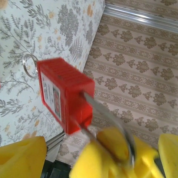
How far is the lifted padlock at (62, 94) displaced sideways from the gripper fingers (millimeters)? Left 24 mm
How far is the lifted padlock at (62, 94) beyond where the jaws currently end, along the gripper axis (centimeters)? 0.9 cm
